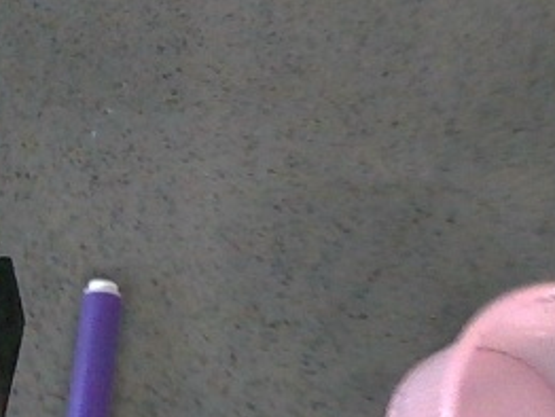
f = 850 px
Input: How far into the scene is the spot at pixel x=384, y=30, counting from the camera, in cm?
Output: 43.4
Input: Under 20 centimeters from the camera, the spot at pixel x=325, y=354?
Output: nope
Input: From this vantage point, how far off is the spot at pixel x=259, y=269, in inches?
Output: 14.8
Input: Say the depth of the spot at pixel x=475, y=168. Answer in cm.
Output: 41.0
